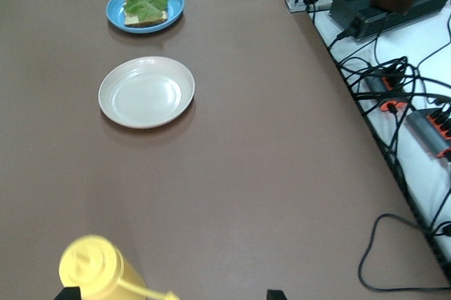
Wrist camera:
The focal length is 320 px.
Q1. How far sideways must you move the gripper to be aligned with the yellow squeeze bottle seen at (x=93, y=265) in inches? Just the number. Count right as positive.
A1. -3.7

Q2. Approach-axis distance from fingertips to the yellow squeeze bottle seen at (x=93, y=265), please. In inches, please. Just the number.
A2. 6.1

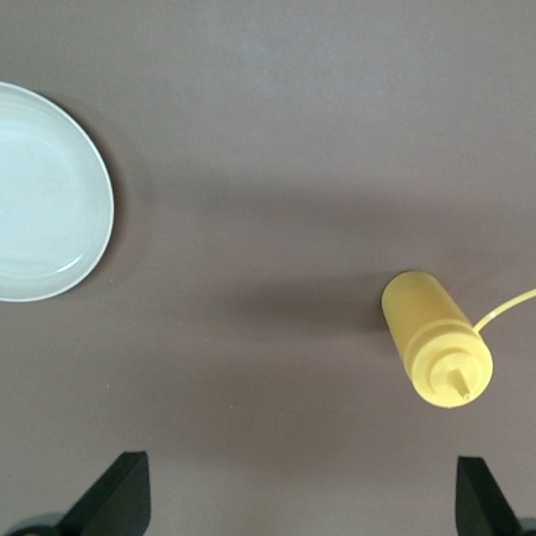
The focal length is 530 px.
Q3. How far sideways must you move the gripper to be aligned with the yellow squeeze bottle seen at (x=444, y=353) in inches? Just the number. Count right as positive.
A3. 3.5

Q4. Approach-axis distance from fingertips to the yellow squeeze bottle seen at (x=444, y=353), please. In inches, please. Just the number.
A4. 8.5

